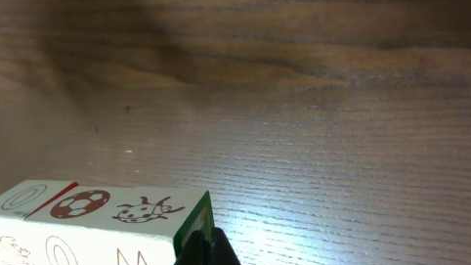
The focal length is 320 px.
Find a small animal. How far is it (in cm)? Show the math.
Pixel: (141, 213)
Opposite edges: (123, 209), (181, 209)
Size in pixels = 181 - 123 = 58 px
Real size ≈ 2.0 cm
Distance from the camera = focal length × real size / size in pixels = 320 × 2.0 / 58 = 11.0 cm
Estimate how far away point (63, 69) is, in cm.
28.3
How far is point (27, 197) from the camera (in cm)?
12.4
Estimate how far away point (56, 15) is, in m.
0.28
